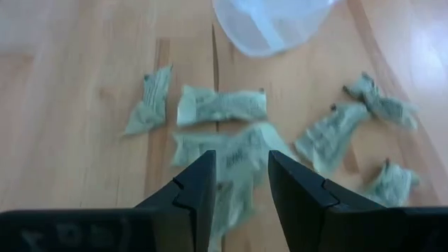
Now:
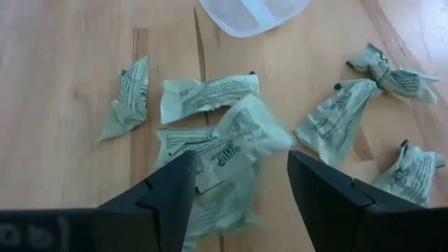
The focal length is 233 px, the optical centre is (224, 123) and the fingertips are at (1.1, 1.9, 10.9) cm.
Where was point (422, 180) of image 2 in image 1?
[399, 193]
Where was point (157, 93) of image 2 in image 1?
[174, 97]
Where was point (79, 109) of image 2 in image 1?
[103, 106]
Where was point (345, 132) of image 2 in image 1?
[337, 147]
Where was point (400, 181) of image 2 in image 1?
[380, 193]
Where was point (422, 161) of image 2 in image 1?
[399, 177]
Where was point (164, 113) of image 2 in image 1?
[180, 116]
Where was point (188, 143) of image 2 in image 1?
[202, 146]
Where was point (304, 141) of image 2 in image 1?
[300, 151]
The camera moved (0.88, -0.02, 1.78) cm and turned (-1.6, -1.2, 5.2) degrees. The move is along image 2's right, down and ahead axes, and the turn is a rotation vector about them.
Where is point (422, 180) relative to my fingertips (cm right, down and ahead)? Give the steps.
Match in image 1: (399, 193)
Lens distortion: small
Corrected for the turn = (399, 193) rotated by (1.6, 1.2, -5.2) degrees = (411, 171)
Parallax in x = 411 − 422 = -11 px
Pixels from centre = 411 − 224 = 187 px
Depth = (focal length × move right − pixels from centre × move ahead) / parallax = (233 × 0.88 − 187 × 1.78) / (-11) = (205.04 − 332.86) / (-11) = -127.82 / (-11) = 11.6 cm
Right of the camera ≈ 10.0 cm
Down from the camera ≈ 2.9 cm
Offset = (right, down, depth) − fingertips = (10.0, 2.9, 11.6) − (1.1, 1.9, 10.9) = (8.9, 1.0, 0.7) cm
Would the fingertips close on that exact spot? no
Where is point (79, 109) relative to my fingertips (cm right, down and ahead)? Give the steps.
Match in image 1: (103, 106)
Lens distortion: small
Corrected for the turn = (103, 106) rotated by (1.6, 1.2, -5.2) degrees = (108, 110)
Parallax in x = 108 − 79 = 29 px
Pixels from centre = 108 − 224 = -116 px
Depth = (focal length × move right − pixels from centre × move ahead) / parallax = (233 × 0.88 − (-116) × 1.78) / 29 = (205.04 − (-206.48)) / 29 = 411.52 / 29 = 14.2 cm
Right of the camera ≈ -9.0 cm
Down from the camera ≈ -0.9 cm
Offset = (right, down, depth) − fingertips = (-9.0, -0.9, 14.2) − (1.1, 1.9, 10.9) = (-10.1, -2.8, 3.3) cm
Would the fingertips close on that exact spot? no
